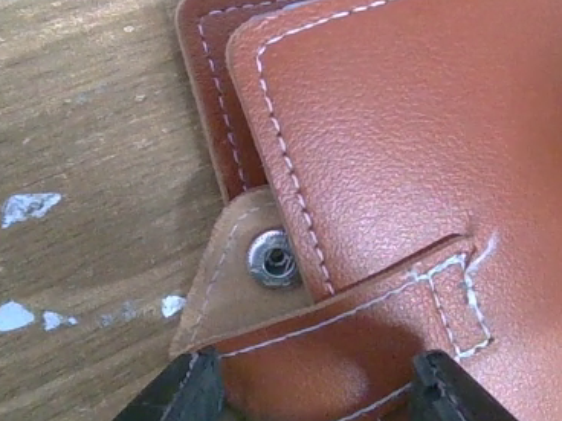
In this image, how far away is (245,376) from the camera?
0.093 m

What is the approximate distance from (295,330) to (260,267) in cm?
1.2

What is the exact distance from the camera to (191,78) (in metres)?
0.094

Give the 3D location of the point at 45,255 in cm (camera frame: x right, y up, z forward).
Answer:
(-3.5, -0.7, 9.0)

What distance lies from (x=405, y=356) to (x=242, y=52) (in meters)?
0.052

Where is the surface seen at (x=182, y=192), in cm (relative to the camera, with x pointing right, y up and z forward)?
(-1.6, 0.3, 9.7)

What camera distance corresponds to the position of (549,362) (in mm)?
104

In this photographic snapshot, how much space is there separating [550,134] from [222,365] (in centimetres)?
6.6

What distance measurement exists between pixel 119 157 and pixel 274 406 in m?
0.045

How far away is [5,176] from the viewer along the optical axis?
0.287 ft

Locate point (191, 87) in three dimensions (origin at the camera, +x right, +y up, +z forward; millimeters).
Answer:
(-14, 20, 97)

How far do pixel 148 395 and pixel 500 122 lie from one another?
6.7 cm

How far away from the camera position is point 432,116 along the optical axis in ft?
0.298

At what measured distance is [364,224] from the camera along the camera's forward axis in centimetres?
9.0

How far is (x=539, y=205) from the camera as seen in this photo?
0.100 meters

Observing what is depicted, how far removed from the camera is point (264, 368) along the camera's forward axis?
92 millimetres

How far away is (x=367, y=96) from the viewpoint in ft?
0.286

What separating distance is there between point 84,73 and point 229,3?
25 mm
